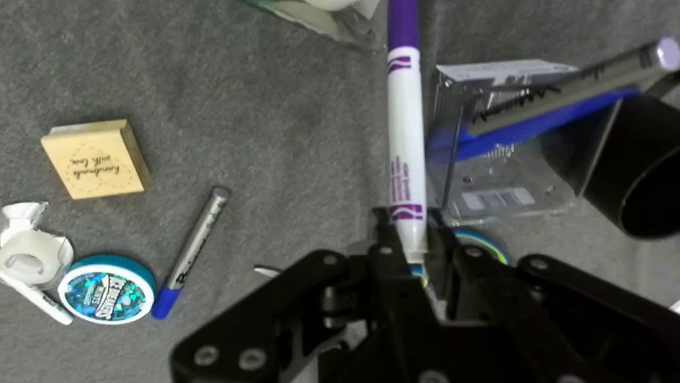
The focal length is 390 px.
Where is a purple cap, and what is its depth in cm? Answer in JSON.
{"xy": [403, 25], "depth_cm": 17.4}
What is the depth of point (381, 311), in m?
0.10
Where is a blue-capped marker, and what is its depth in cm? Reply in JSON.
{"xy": [194, 247], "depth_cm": 34.4}
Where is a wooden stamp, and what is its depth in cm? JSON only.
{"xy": [99, 159], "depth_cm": 27.2}
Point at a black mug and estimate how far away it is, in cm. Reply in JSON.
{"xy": [606, 186], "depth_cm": 25.4}
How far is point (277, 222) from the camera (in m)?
0.35
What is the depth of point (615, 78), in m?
0.18
